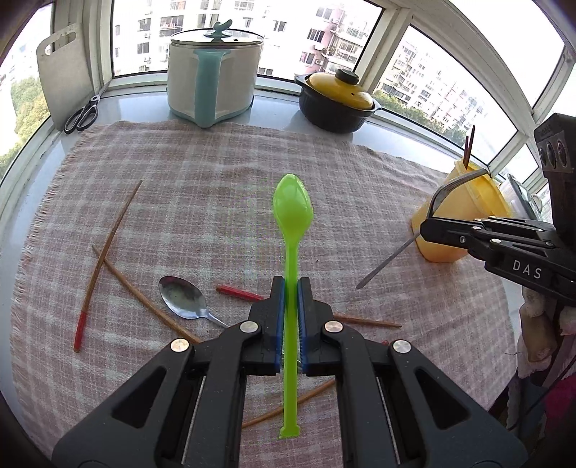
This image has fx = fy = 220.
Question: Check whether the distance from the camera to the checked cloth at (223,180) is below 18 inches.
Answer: yes

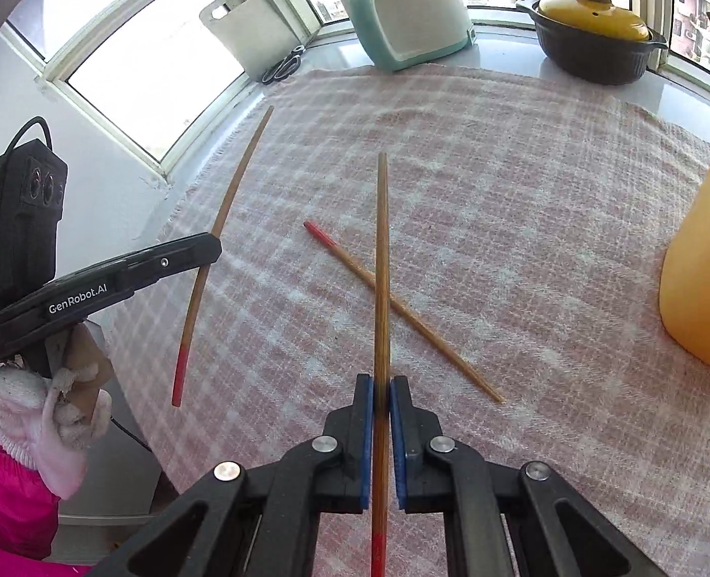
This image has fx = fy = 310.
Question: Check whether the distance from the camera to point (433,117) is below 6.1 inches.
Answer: no

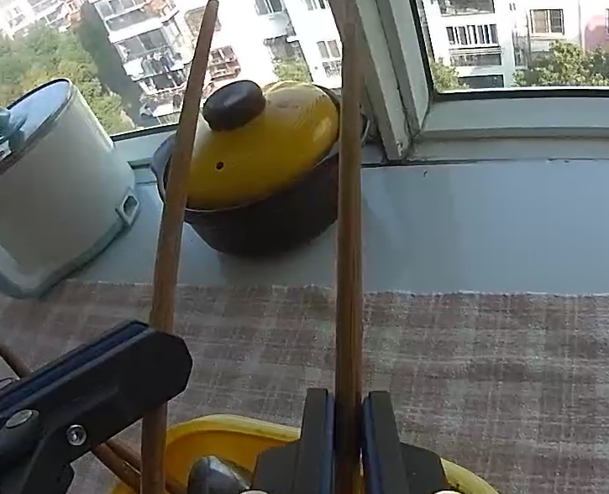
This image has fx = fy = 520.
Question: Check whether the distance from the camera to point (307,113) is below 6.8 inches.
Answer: no

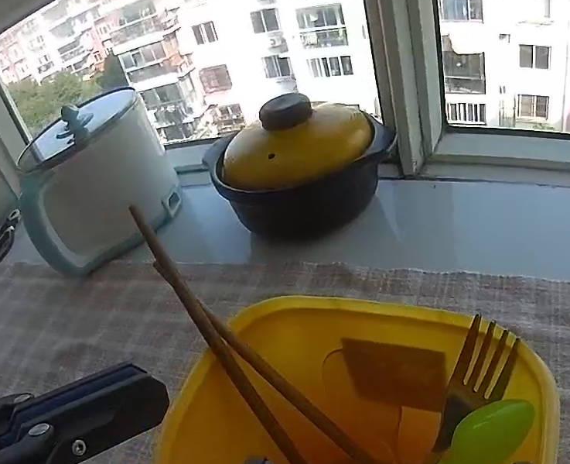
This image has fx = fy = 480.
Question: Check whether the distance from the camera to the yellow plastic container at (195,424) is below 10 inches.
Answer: yes

